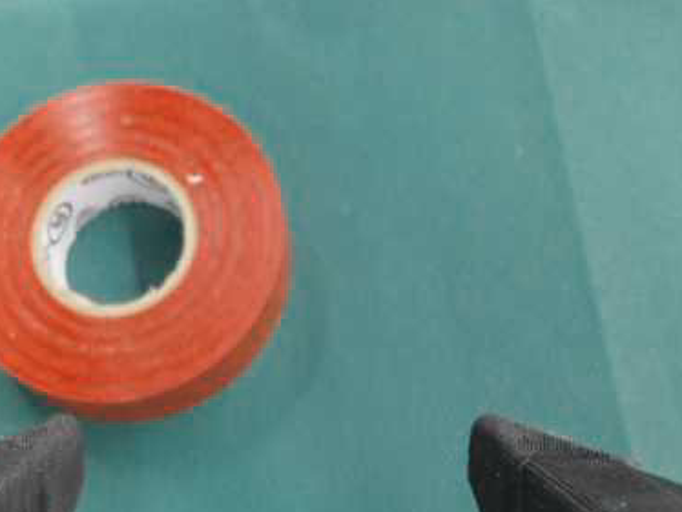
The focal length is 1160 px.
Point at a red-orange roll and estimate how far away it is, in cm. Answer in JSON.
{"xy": [103, 146], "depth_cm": 25.7}
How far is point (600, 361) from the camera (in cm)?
25.1
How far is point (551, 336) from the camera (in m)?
0.254
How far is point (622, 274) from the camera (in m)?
0.256
